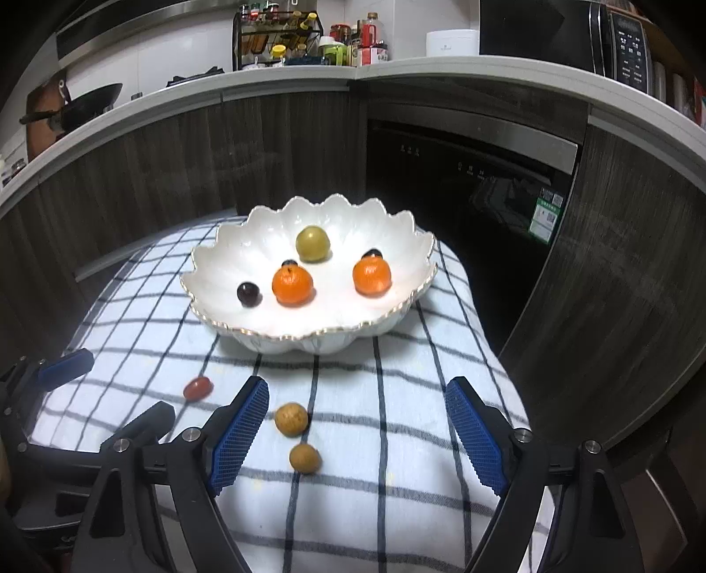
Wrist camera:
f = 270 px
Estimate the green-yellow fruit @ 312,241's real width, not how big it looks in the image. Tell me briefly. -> I'd estimate 47 millimetres.
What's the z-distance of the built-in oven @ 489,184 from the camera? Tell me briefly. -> It's 426 millimetres away.
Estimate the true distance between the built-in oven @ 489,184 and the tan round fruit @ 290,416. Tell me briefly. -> roughly 489 millimetres
